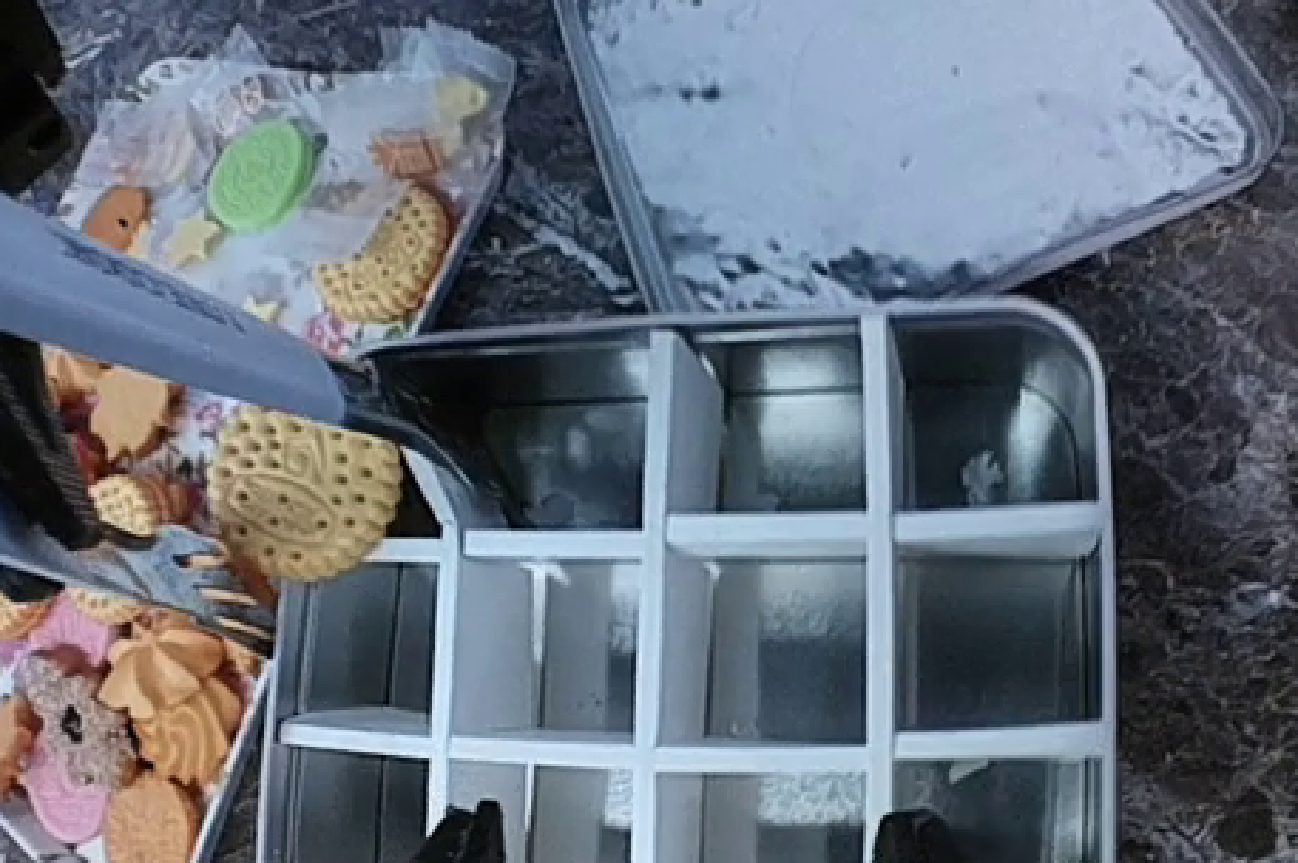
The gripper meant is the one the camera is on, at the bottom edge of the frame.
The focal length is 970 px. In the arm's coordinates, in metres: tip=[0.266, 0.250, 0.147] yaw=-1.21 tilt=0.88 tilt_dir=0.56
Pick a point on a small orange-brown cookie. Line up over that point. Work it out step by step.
Small orange-brown cookie: pixel (154, 816)
Going straight down, the gripper lands at: (817, 804)
Gap right in the picture ≈ -0.202 m
Gap up in the picture ≈ -0.018 m
Picture right, in the arm's axes = (cos(yaw), sin(yaw)) = (cos(-1.21), sin(-1.21)) = (0.353, -0.936)
Picture up, in the arm's axes = (-sin(yaw), cos(yaw)) = (0.936, 0.353)
Move = gap right * picture right + gap up * picture up = -0.202 * (0.353, -0.936) + (-0.018) * (0.936, 0.353) = (-0.088, 0.183) m
Goal = tip + move = (0.266, 0.250) + (-0.088, 0.183) = (0.178, 0.433) m
Length of the move = sqrt((-0.088)^2 + 0.183^2) = 0.203 m
Lined up already (within 0.02 m)? 0.203 >= 0.02, so no
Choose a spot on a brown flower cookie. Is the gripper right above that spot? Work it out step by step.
Brown flower cookie: pixel (92, 742)
Going straight down, the gripper lands at: (817, 804)
Gap right in the picture ≈ -0.221 m
Gap up in the picture ≈ 0.002 m
Picture right, in the arm's axes = (cos(yaw), sin(yaw)) = (cos(-1.21), sin(-1.21)) = (0.353, -0.936)
Picture up, in the arm's axes = (-sin(yaw), cos(yaw)) = (0.936, 0.353)
Move = gap right * picture right + gap up * picture up = -0.221 * (0.353, -0.936) + 0.002 * (0.936, 0.353) = (-0.076, 0.208) m
Goal = tip + move = (0.266, 0.250) + (-0.076, 0.208) = (0.190, 0.458) m
Length of the move = sqrt((-0.076)^2 + 0.208^2) = 0.221 m
Lined up (within 0.02 m)? 0.221 >= 0.02, so no
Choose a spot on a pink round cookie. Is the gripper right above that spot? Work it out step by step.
Pink round cookie: pixel (72, 813)
Going straight down, the gripper lands at: (817, 804)
Gap right in the picture ≈ -0.245 m
Gap up in the picture ≈ -0.024 m
Picture right, in the arm's axes = (cos(yaw), sin(yaw)) = (cos(-1.21), sin(-1.21)) = (0.353, -0.936)
Picture up, in the arm's axes = (-sin(yaw), cos(yaw)) = (0.936, 0.353)
Move = gap right * picture right + gap up * picture up = -0.245 * (0.353, -0.936) + (-0.024) * (0.936, 0.353) = (-0.109, 0.221) m
Goal = tip + move = (0.266, 0.250) + (-0.109, 0.221) = (0.157, 0.471) m
Length of the move = sqrt((-0.109)^2 + 0.221^2) = 0.246 m
Lined up (within 0.02 m)? 0.246 >= 0.02, so no
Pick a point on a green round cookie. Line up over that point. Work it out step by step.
Green round cookie: pixel (262, 174)
Going straight down, the gripper lands at: (817, 804)
Gap right in the picture ≈ -0.189 m
Gap up in the picture ≈ 0.204 m
Picture right, in the arm's axes = (cos(yaw), sin(yaw)) = (cos(-1.21), sin(-1.21)) = (0.353, -0.936)
Picture up, in the arm's axes = (-sin(yaw), cos(yaw)) = (0.936, 0.353)
Move = gap right * picture right + gap up * picture up = -0.189 * (0.353, -0.936) + 0.204 * (0.936, 0.353) = (0.124, 0.249) m
Goal = tip + move = (0.266, 0.250) + (0.124, 0.249) = (0.390, 0.499) m
Length of the move = sqrt(0.124^2 + 0.249^2) = 0.278 m
Lined up already (within 0.02 m)? 0.278 >= 0.02, so no
